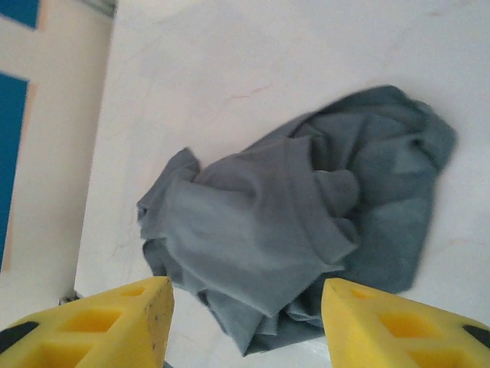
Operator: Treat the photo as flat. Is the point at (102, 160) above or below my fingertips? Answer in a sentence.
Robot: In the photo, the point at (102, 160) is above the fingertips.
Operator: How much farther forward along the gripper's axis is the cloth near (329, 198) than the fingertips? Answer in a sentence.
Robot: The cloth near (329, 198) lies ahead of the gripper tips, along the gripper axis, by 0.162 m.
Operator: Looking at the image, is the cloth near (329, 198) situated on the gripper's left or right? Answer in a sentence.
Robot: The side of the gripper that the cloth near (329, 198) is on is the right.
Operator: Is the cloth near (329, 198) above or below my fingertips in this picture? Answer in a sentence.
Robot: In the picture, the cloth near (329, 198) is above the fingertips.
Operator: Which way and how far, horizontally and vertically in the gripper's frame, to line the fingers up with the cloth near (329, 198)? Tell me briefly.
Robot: Move the gripper 0.073 m right and 0.058 m down.
